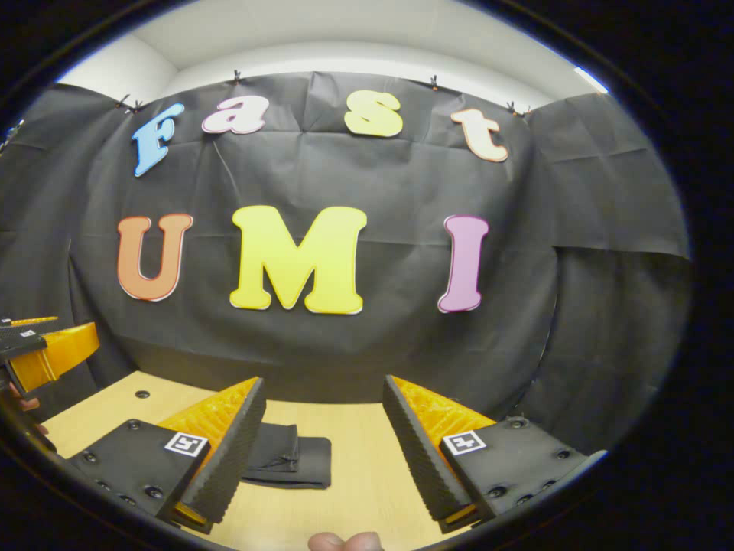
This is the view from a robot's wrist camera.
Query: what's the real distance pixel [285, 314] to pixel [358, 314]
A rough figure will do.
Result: Approx. 19 cm.
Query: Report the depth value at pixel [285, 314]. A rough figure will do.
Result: Approx. 60 cm.
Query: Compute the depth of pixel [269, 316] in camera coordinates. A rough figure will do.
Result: Approx. 59 cm.
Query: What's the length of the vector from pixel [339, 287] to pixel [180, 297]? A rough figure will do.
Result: Approx. 46 cm.
